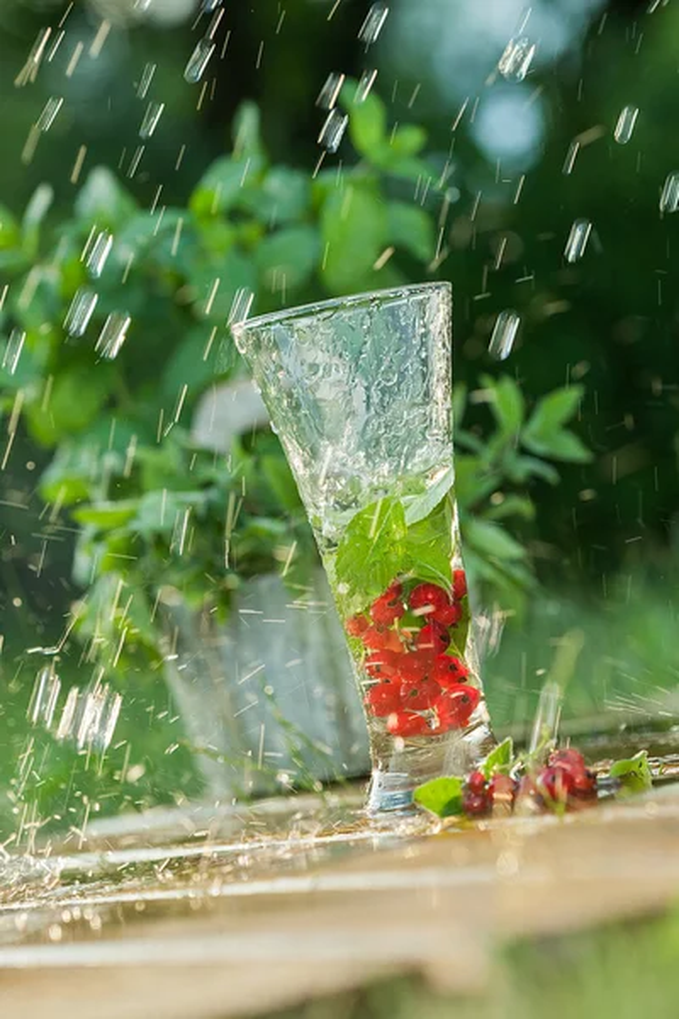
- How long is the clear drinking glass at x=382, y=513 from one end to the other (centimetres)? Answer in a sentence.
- The estimated length of the clear drinking glass at x=382, y=513 is 13.1 cm.
